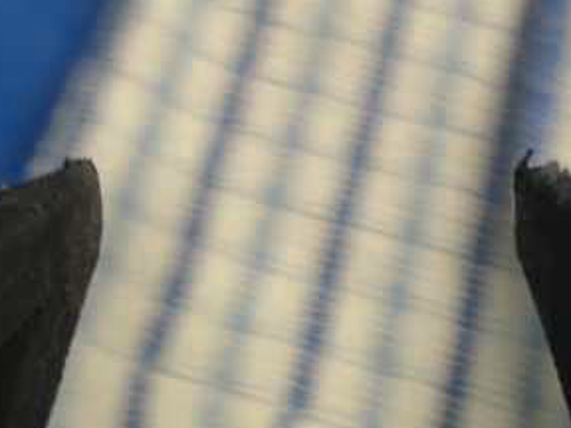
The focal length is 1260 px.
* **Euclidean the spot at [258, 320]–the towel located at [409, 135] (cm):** 5.1
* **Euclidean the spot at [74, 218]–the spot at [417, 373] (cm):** 11.3
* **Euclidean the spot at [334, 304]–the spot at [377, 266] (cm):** 1.2
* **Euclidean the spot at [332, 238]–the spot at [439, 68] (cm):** 4.6
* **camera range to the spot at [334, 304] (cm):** 24.5
